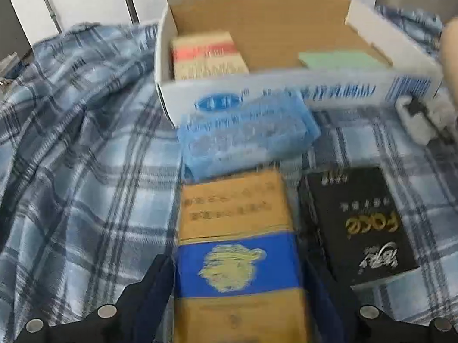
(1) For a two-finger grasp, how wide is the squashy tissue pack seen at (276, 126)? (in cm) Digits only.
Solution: 3.4
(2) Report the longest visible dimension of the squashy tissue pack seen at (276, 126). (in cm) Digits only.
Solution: 8.0
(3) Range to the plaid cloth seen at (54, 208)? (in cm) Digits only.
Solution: 15.1
